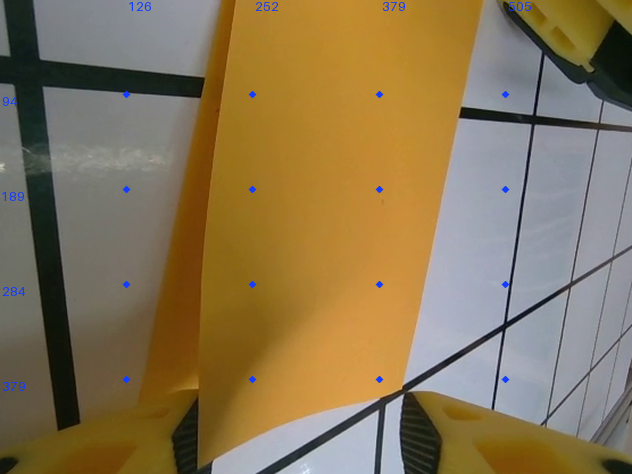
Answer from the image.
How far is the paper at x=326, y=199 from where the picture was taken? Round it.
12cm or so.
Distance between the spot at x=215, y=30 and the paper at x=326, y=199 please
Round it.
Straight line: 5cm.
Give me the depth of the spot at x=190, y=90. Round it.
I'd say 9cm.
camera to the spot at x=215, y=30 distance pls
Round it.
9cm or so.
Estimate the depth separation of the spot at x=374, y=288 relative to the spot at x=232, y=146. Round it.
Estimated 5cm.
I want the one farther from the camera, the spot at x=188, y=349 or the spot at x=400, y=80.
The spot at x=400, y=80, I'd say.
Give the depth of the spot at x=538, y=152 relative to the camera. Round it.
The camera is 22cm from the spot at x=538, y=152.
